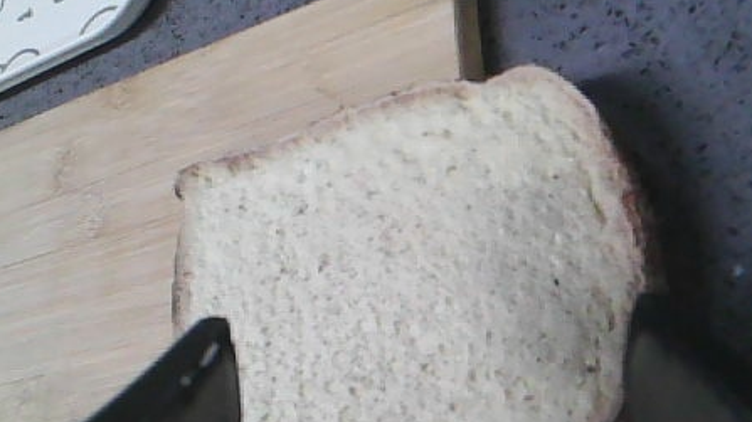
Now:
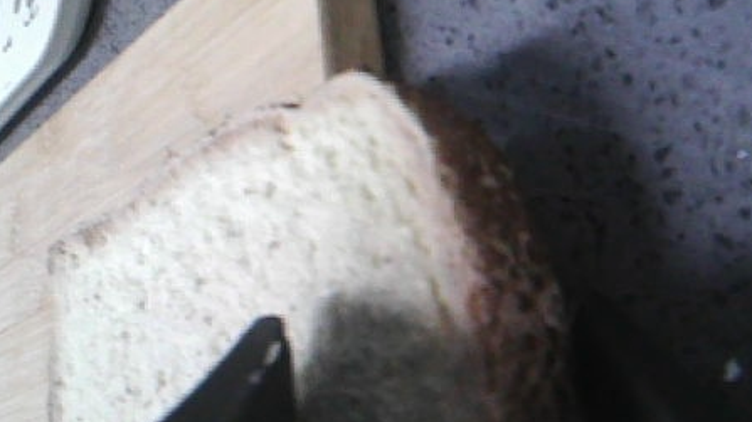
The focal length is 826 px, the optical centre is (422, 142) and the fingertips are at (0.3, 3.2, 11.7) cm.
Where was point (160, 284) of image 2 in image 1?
[325, 195]
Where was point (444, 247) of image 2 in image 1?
[605, 168]
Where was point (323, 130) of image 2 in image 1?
[503, 98]
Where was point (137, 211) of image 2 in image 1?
[299, 144]
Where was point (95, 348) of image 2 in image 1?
[238, 245]
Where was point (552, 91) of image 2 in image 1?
[623, 107]
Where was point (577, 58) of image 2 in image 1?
[643, 89]
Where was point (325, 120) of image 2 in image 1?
[506, 92]
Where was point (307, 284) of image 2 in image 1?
[483, 192]
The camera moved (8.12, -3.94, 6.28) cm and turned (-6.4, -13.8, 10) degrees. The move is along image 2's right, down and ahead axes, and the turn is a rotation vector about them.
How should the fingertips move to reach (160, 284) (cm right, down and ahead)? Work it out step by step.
In image 1: (325, 195)
Lens distortion: small
Without the rotation = (325, 195) rotated by (6.4, 13.8, -10) degrees = (527, 101)
Shift in x = 527 - 160 = 367 px
Pixels from centre = 527 - 422 = 105 px
Depth = (focal length * move right - pixels from centre * move ahead) / shift = (826 * 8.12 - 105 * 6.28) / 367 = (6707.12 - 659.4) / 367 = 6047.72 / 367 = 16.5 cm
Right of the camera = (x - centre x) * depth / focal length = (160 - 422) * 16.5 / 826 = -5.2 cm
Down from the camera = (y - centre y) * depth / focal length = (284 - 142) * 16.5 / 826 = 2.8 cm
Offset = (right, down, depth) - fingertips = (-5.2, 2.8, 16.5) - (0.3, 3.2, 11.7) = (-5.5, -0.4, 4.8) cm
Between the fingers? no
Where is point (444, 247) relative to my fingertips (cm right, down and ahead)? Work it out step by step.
In image 1: (605, 168)
Lens distortion: small
Without the rotation = (605, 168) rotated by (6.4, 13.8, -10) degrees = (824, 20)
Shift in x = 824 - 444 = 380 px
Pixels from centre = 824 - 422 = 402 px
Depth = (focal length * move right - pixels from centre * move ahead) / shift = (826 * 8.12 - 402 * 6.28) / 380 = (6707.12 - 2524.56) / 380 = 4182.56 / 380 = 11.0 cm
Right of the camera = (x - centre x) * depth / focal length = (444 - 422) * 11.0 / 826 = 0.3 cm
Down from the camera = (y - centre y) * depth / focal length = (247 - 142) * 11.0 / 826 = 1.4 cm
Offset = (right, down, depth) - fingertips = (0.3, 1.4, 11.0) - (0.3, 3.2, 11.7) = (0.0, -1.8, -0.7) cm
Between the fingers? no
